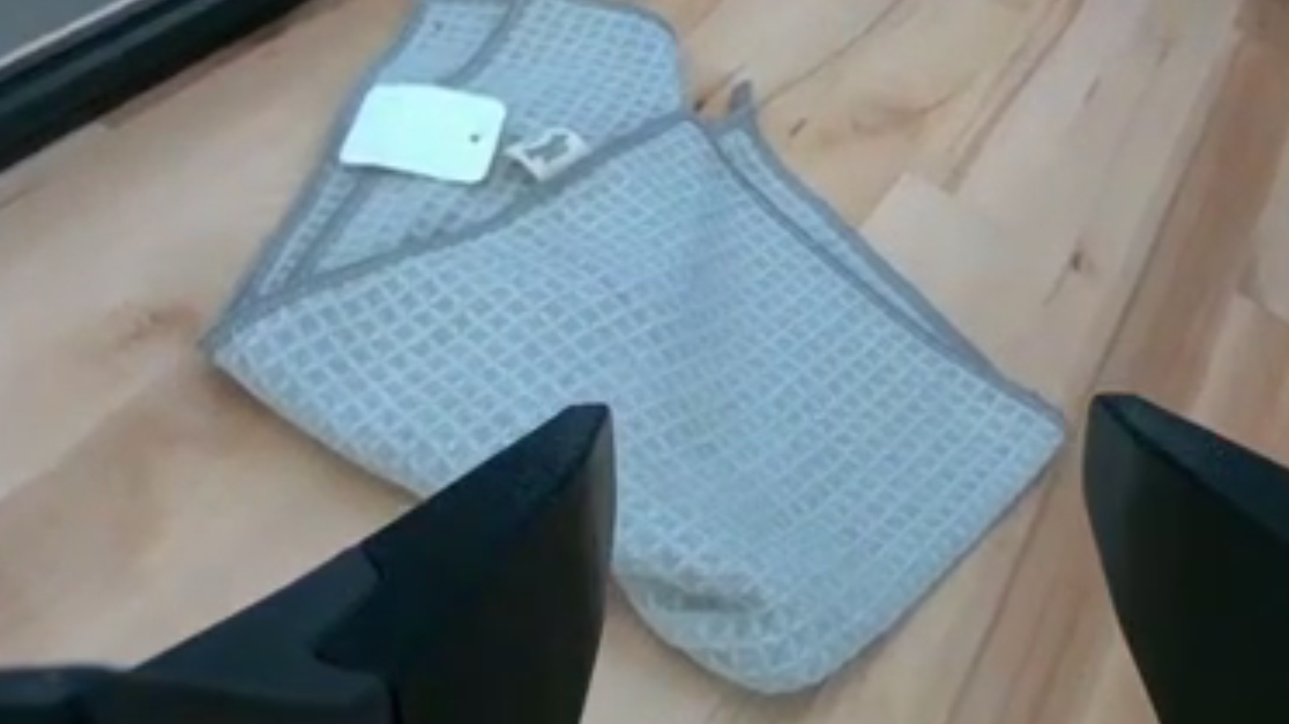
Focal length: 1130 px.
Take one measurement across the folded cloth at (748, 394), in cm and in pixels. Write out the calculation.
Real size ≈ 24.2 cm
Opposite edges: (337, 133), (974, 538)
Apparent size = √((974 - 337)² + (538 - 133)²) = 755 px
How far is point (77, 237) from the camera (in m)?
0.339
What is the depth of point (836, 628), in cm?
28.4
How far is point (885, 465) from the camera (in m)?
0.335
